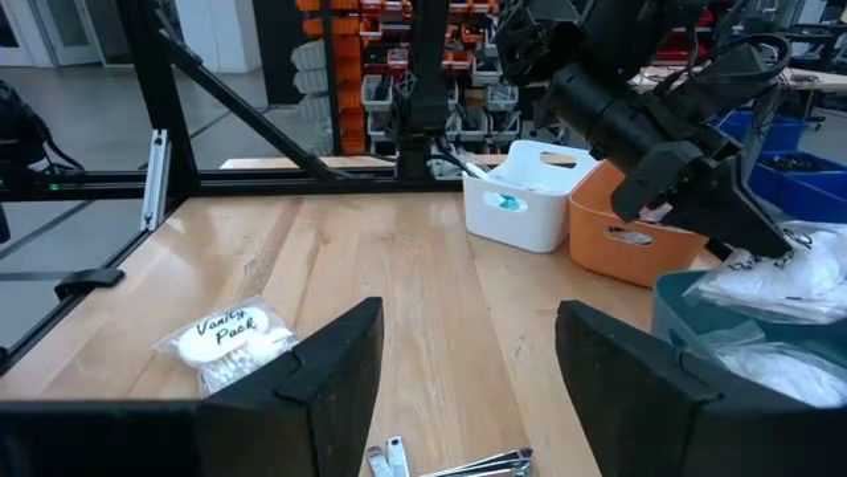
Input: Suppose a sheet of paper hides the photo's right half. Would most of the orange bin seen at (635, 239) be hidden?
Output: Yes
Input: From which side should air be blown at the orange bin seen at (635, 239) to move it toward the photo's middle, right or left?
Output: Right
